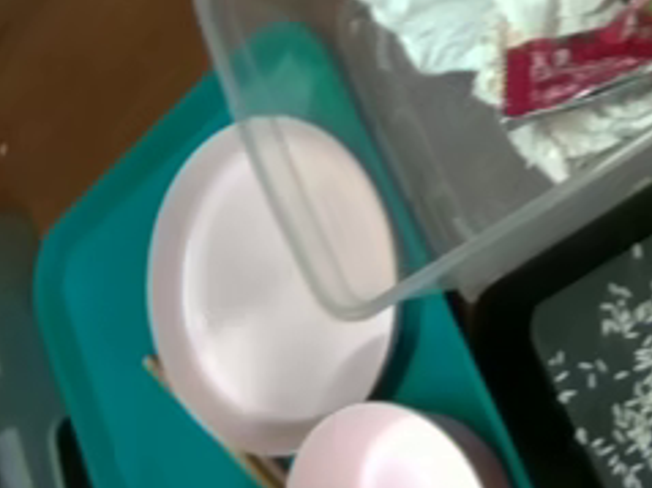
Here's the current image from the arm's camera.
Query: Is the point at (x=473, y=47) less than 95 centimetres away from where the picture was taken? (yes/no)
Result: Yes
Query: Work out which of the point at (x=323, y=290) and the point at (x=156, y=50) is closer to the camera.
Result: The point at (x=323, y=290)
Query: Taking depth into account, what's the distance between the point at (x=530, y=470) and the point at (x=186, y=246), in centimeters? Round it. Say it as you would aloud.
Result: Twenty-six centimetres
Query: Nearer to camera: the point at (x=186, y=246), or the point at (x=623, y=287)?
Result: The point at (x=623, y=287)
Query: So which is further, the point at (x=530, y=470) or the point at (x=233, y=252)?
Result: The point at (x=233, y=252)
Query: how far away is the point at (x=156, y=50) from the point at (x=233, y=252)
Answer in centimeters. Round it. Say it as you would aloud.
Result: Fifteen centimetres
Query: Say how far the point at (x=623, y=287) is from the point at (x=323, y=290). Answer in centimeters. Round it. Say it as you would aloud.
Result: Thirteen centimetres
